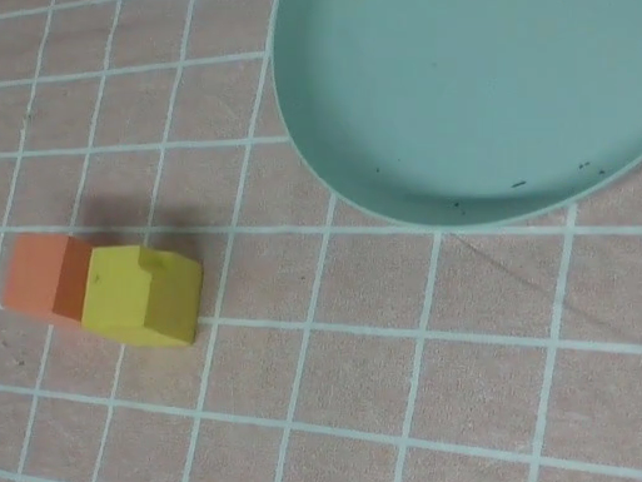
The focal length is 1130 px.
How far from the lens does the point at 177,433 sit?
46.3 centimetres

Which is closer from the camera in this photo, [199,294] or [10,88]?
[199,294]

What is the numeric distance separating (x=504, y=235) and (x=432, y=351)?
0.048 m

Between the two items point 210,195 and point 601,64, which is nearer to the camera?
point 601,64

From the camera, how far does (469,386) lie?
402mm

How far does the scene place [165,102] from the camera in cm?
52.2

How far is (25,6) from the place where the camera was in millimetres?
598

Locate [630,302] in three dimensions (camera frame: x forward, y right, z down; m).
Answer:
(0.382, 0.099, 0.020)

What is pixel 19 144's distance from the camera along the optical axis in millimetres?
569

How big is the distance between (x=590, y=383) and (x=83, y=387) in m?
0.228

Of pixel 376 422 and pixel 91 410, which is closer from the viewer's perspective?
pixel 376 422

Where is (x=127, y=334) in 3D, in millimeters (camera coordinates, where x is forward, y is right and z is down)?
(463, -80, 39)

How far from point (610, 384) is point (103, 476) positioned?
217 millimetres

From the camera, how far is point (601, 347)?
0.383 meters

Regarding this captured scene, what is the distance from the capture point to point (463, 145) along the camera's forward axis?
17.00 inches

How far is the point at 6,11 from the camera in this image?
23.82 inches

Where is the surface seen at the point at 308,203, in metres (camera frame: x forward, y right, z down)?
(0.462, -0.005, -0.015)

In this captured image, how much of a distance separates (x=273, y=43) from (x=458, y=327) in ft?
0.466

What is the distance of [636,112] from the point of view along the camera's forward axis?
1.310ft

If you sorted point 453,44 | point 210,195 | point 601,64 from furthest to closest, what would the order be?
point 210,195, point 453,44, point 601,64

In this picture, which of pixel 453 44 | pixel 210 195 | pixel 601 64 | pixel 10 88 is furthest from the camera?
pixel 10 88

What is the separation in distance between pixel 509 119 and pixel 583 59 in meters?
0.031

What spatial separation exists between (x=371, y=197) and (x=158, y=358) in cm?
12.1
